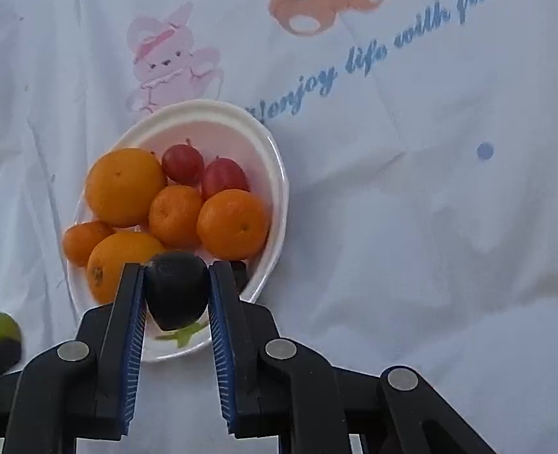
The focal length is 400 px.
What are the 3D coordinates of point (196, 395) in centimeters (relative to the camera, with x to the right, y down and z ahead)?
(-4.7, 11.1, 24.3)

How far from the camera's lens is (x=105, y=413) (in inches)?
2.50

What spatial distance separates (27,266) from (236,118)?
0.797ft

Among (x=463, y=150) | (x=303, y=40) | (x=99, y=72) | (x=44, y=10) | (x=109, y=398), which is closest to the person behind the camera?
(x=109, y=398)

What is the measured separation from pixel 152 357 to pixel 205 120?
177 millimetres

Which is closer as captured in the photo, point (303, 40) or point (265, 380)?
point (265, 380)

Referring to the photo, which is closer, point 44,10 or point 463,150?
point 463,150

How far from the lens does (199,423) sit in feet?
0.77

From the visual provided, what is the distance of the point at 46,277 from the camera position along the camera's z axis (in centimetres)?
32.3

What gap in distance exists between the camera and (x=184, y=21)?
0.35 meters

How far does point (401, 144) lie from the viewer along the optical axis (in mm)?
231

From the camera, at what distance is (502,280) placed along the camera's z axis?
187mm

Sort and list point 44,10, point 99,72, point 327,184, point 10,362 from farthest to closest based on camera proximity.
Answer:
point 44,10 → point 99,72 → point 327,184 → point 10,362

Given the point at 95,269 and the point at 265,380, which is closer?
the point at 265,380

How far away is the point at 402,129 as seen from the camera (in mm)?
232

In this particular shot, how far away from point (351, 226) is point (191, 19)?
262mm

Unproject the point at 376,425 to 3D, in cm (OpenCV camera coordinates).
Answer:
(2.2, 4.0, 7.4)

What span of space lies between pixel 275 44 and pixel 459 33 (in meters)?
0.14

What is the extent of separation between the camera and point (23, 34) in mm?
475

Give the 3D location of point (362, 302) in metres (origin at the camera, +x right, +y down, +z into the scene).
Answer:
(0.047, 0.042, 0.217)

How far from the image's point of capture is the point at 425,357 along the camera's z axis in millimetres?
194

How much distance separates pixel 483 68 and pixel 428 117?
0.05 metres

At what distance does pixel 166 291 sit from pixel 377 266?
0.14 meters
